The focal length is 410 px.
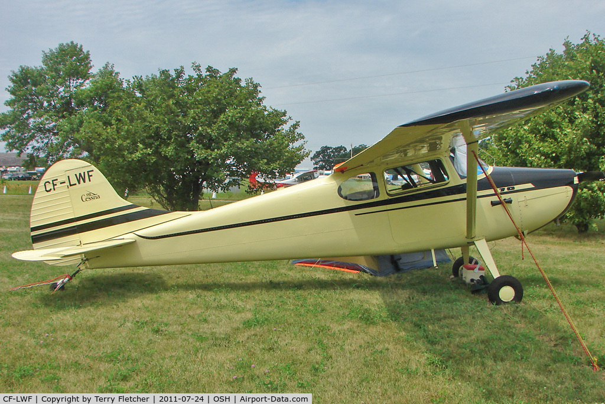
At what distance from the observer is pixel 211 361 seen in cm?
415

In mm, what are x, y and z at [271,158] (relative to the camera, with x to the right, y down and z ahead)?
(-1179, -1640, 15719)

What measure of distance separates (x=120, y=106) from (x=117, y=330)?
46.1 ft

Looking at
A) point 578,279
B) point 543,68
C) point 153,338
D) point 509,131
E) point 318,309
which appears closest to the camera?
point 153,338

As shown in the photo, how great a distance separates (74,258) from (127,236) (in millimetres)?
774

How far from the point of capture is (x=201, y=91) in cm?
1484

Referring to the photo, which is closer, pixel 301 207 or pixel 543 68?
pixel 301 207

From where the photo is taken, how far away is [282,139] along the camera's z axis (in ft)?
52.3

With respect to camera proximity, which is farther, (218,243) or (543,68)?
(543,68)

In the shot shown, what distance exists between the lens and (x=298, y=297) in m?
6.34

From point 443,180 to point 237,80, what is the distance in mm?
12708

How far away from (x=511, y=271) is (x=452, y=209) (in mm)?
2681

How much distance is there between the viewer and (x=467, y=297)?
611cm

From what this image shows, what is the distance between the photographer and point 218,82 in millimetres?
15266

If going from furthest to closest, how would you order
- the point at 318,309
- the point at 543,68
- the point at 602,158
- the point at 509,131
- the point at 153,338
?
the point at 543,68
the point at 509,131
the point at 602,158
the point at 318,309
the point at 153,338

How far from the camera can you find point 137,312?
5734 mm

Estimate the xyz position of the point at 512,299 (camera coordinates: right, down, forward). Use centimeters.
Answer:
(288, 134, 567)

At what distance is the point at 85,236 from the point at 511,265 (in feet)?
26.0

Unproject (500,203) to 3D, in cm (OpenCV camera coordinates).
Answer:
(301, 3, 629)

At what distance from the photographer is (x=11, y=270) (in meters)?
8.16

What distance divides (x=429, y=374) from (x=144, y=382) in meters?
2.60

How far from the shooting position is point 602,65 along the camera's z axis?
12016mm
